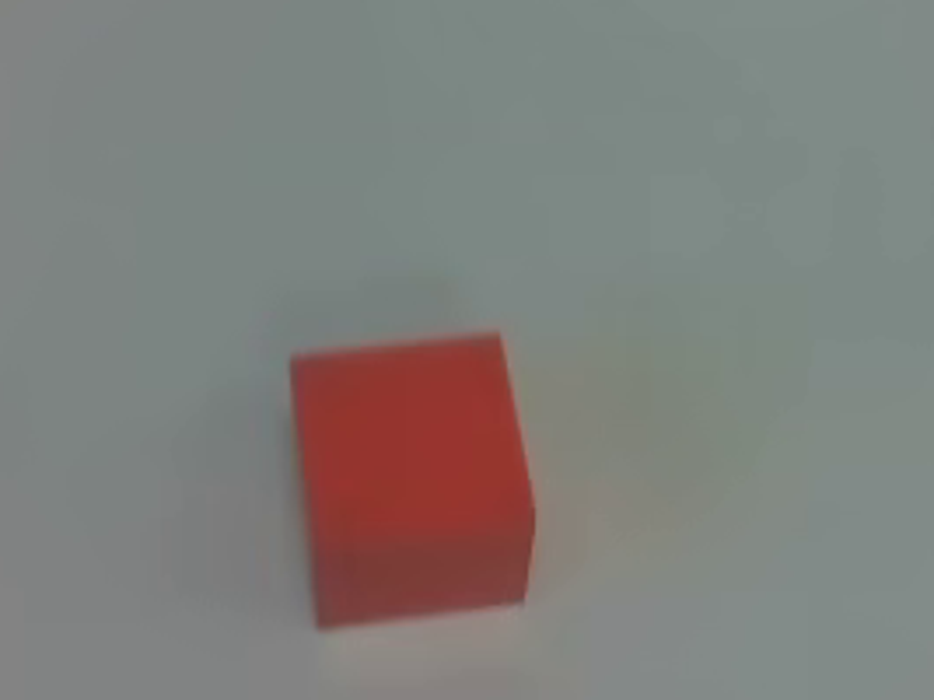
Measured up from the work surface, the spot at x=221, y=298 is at 0.0 cm.
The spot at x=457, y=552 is 2.9 cm above the work surface.
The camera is 37.5 cm above the work surface.
